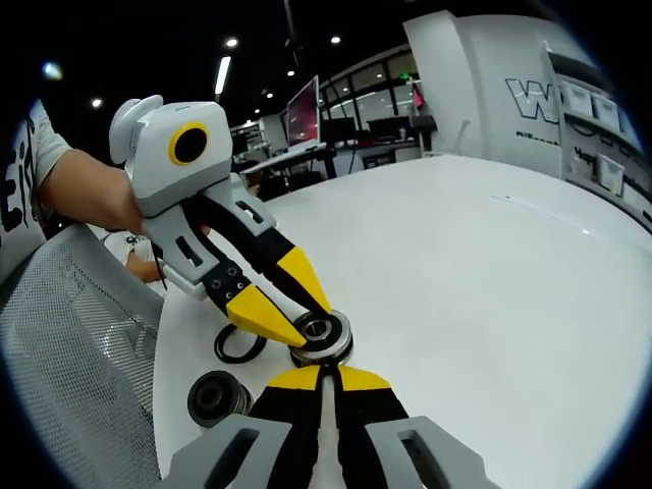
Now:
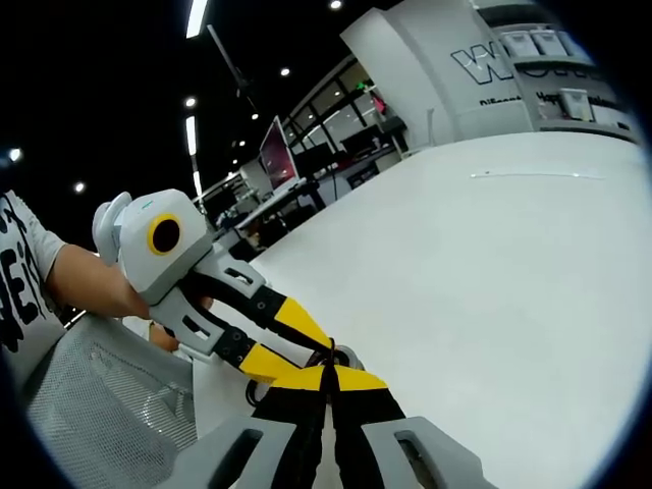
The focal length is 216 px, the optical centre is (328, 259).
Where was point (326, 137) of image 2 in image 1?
[354, 112]
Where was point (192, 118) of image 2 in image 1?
[228, 58]
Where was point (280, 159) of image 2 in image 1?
[304, 120]
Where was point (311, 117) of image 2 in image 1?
[345, 90]
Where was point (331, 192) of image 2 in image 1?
[346, 165]
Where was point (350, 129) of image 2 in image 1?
[381, 113]
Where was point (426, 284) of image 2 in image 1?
[432, 277]
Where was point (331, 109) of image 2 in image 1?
[368, 88]
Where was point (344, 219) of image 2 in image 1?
[356, 193]
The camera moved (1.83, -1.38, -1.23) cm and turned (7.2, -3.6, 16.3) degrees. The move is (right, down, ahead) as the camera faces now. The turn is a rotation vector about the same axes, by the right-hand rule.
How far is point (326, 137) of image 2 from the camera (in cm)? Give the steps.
Match in image 1: (354, 112)
Lens distortion: too large to triangulate
Estimated depth: about 351.3 cm
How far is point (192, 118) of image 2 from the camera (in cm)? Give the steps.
Match in image 1: (228, 58)
Lens distortion: too large to triangulate
Estimated depth: about 180.1 cm
